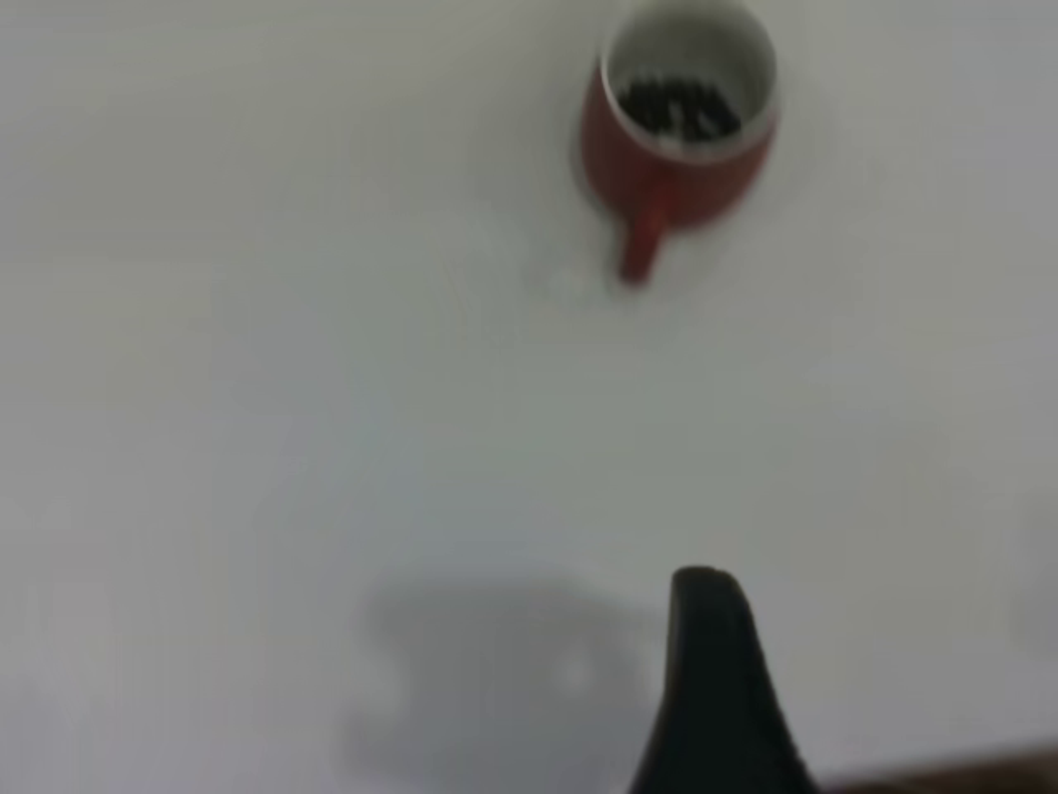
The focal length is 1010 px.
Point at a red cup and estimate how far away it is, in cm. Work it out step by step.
Position in the image: (663, 182)
Opposite edges: (581, 142), (771, 142)
Span in pixels = 771 − 581 = 190 px
Physical span ≈ 9.3 cm
Distance from the camera = focal length × physical span ÷ span in pixels = 1010 × 9.3 ÷ 190 = 49.4 cm
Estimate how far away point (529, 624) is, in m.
0.487
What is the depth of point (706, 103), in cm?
50.9
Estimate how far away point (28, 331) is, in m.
0.513
